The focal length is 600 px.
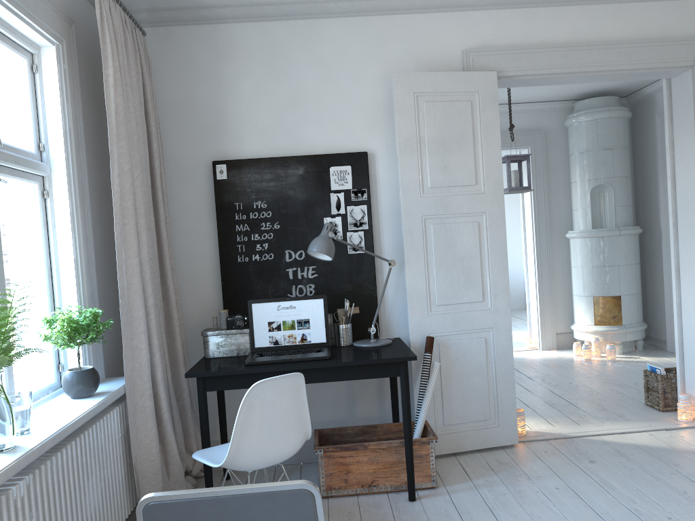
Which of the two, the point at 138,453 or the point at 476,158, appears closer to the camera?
the point at 138,453

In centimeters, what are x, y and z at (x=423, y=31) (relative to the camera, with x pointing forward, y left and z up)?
(374, -47, 149)

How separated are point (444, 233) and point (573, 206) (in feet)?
11.8

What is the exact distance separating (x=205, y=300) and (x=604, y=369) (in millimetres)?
3967

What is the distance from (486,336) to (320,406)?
1130 millimetres

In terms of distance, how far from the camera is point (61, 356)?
2.81 metres

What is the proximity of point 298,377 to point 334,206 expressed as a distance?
144 cm

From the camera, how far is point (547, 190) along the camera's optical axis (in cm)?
683

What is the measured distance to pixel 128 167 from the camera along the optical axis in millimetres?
2915

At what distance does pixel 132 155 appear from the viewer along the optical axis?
299 centimetres

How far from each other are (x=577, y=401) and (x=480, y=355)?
57.7 inches

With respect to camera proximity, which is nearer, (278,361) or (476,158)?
(278,361)

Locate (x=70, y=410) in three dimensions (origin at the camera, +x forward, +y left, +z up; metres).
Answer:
(2.41, 1.11, -0.56)

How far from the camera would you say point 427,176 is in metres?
3.64

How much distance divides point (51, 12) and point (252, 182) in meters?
1.37

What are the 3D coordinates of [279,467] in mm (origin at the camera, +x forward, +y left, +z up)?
(3734, 423, -1214)

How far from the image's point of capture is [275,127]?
3.72m

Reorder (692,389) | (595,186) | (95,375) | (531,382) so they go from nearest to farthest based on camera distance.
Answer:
(95,375), (692,389), (531,382), (595,186)

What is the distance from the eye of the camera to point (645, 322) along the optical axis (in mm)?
6588

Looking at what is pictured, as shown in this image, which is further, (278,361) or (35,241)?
(278,361)

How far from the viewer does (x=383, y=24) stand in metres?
3.73

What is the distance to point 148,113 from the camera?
339 centimetres

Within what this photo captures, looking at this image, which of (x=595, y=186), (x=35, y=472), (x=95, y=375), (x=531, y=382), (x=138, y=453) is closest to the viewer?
(x=35, y=472)
